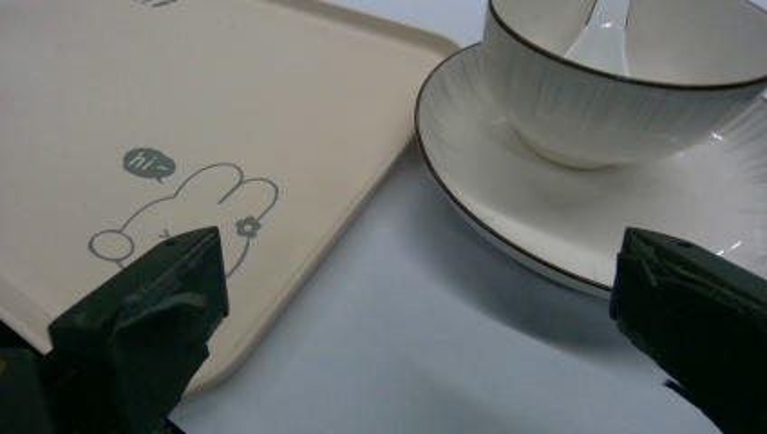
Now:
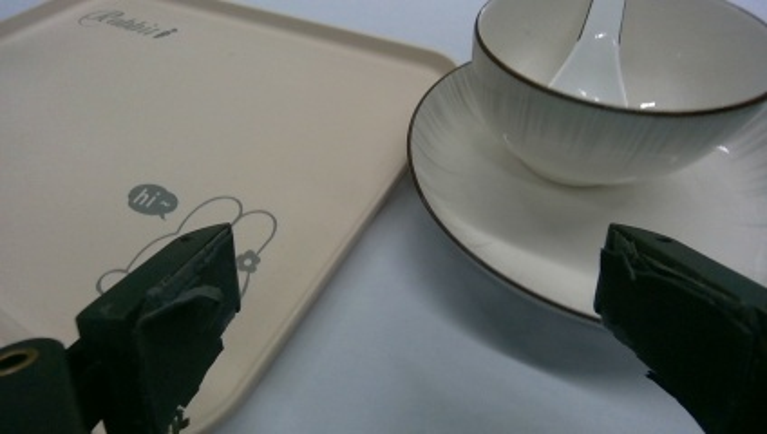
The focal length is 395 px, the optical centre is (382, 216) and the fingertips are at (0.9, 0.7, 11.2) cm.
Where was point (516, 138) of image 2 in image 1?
[524, 114]
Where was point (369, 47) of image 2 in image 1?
[373, 28]
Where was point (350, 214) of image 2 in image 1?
[353, 184]
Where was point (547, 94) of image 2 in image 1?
[562, 65]
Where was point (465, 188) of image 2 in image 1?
[471, 166]
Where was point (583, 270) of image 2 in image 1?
[590, 248]
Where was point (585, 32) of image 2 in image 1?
[593, 19]
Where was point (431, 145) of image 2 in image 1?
[437, 122]
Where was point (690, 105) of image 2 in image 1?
[698, 82]
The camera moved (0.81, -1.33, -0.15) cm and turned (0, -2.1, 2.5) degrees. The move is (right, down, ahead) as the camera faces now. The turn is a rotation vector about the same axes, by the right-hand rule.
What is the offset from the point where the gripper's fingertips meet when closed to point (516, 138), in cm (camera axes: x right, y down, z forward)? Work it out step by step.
Same point in image 1: (524, 114)
Lens distortion: small
With the camera's turn undone = (524, 114) rotated by (0, 2.1, -2.5) degrees = (536, 106)
Shift in y = 106 - 138 = -32 px
Pixels from centre = 106 - 216 = -110 px
Depth = (focal length * move down - pixels from centre * move ahead) / shift = (395 * (-1.33) - (-110) * (-0.15)) / (-32) = (-525.35 - 16.5) / (-32) = -541.85 / (-32) = 16.9 cm
Right of the camera = (x - centre x) * depth / focal length = (516 - 382) * 16.9 / 395 = 5.7 cm
Down from the camera = (y - centre y) * depth / focal length = (138 - 216) * 16.9 / 395 = -3.3 cm
From the fingertips = (right, down, depth) - fingertips = (5.7, -3.3, 16.9) - (0.9, 0.7, 11.2) = (4.8, -4.0, 5.7) cm
Between the fingers? no
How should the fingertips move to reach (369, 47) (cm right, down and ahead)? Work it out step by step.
Same point in image 1: (373, 28)
Lens distortion: small
With the camera's turn undone = (373, 28) rotated by (0, 2.1, -2.5) degrees = (379, 28)
Shift in y = 28 - 47 = -19 px
Pixels from centre = 28 - 216 = -188 px
Depth = (focal length * move down - pixels from centre * move ahead) / shift = (395 * (-1.33) - (-188) * (-0.15)) / (-19) = (-525.35 - 28.2) / (-19) = -553.55 / (-19) = 29.1 cm
Right of the camera = (x - centre x) * depth / focal length = (369 - 382) * 29.1 / 395 = -1.0 cm
Down from the camera = (y - centre y) * depth / focal length = (47 - 216) * 29.1 / 395 = -12.5 cm
From the fingertips = (right, down, depth) - fingertips = (-1.0, -12.5, 29.1) - (0.9, 0.7, 11.2) = (-1.9, -13.2, 17.9) cm
Between the fingers? no
